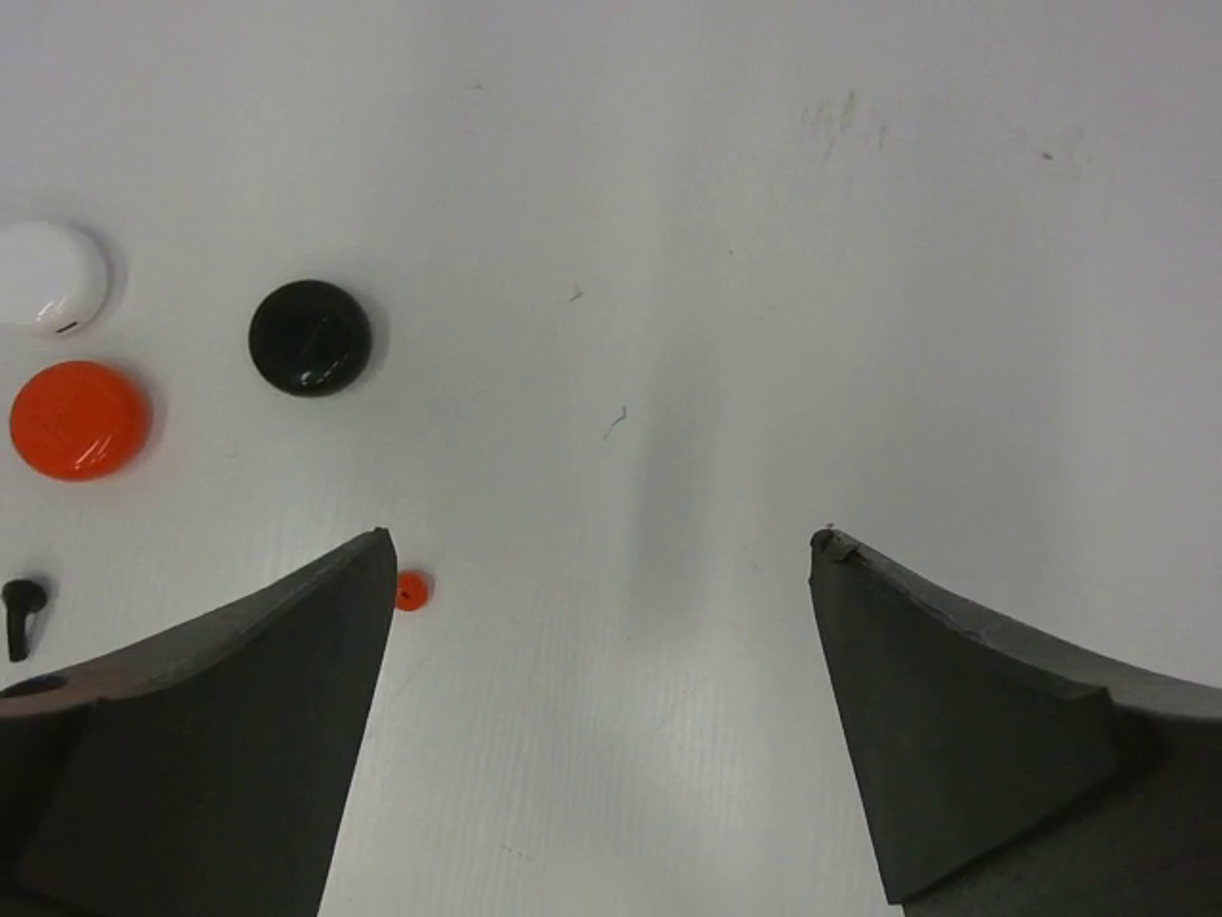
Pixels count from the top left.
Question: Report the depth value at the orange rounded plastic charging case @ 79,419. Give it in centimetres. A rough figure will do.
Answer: Approx. 29 cm

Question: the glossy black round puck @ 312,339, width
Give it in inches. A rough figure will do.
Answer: Approx. 2 in

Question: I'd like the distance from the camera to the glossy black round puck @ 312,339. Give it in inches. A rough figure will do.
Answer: Approx. 12 in

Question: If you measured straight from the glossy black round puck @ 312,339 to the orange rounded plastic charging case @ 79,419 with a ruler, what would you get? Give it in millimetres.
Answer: Approx. 96 mm

